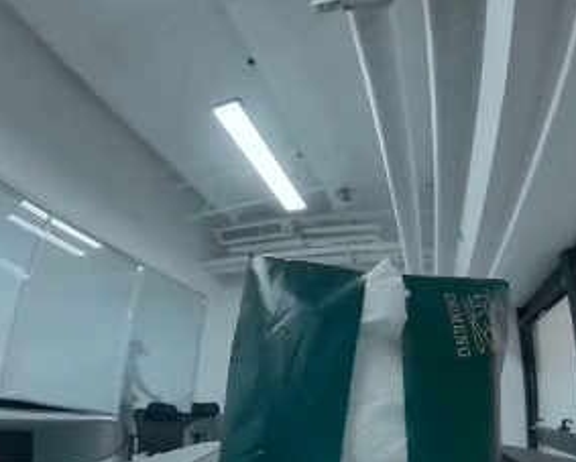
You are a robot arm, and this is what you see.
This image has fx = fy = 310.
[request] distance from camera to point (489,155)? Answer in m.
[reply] approximately 1.08 meters
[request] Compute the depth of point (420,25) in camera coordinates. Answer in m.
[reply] approximately 1.64 meters
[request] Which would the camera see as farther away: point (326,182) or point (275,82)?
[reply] point (326,182)
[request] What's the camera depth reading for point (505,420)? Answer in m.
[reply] approximately 1.44 meters
